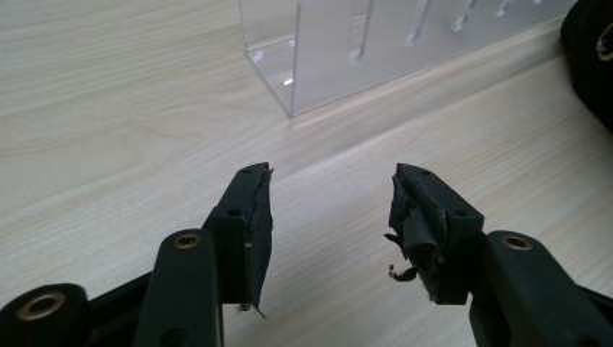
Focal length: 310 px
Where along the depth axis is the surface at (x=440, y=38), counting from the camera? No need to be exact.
It's 19 cm away.
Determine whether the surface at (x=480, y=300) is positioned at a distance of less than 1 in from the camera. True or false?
false
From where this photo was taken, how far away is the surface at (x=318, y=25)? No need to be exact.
Somewhere near 13 cm.
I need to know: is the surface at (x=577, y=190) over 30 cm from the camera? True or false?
false
